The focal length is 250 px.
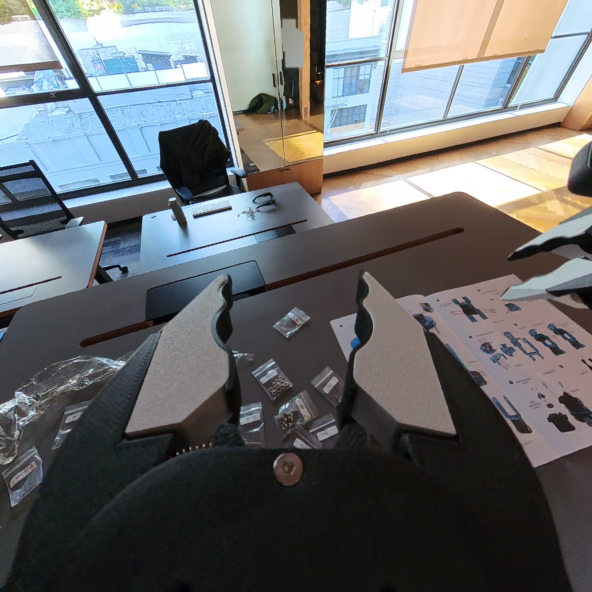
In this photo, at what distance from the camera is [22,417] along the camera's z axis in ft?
1.228

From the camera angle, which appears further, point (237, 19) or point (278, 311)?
point (237, 19)

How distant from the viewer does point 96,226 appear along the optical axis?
1.739 m

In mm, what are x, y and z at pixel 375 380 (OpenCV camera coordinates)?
(23, 25, 72)

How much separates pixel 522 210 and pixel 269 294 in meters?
3.508

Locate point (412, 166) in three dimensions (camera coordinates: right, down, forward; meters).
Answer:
(1.732, -1.930, 3.697)

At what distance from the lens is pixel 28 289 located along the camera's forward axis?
4.358 feet

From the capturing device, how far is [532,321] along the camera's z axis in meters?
0.451

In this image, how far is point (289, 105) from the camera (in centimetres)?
245.8

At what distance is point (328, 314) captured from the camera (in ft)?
1.604

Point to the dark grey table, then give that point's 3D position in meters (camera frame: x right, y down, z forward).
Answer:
[320,256], at (0.060, -0.097, 0.609)

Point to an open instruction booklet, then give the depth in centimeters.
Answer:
[512,355], 40.8 centimeters

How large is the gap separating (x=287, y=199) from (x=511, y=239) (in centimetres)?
150.3

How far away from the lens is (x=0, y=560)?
0.282 metres

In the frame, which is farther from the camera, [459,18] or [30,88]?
[459,18]

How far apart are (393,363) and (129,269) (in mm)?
2896

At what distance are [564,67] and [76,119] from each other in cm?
696.9

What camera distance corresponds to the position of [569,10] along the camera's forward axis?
11.287 ft
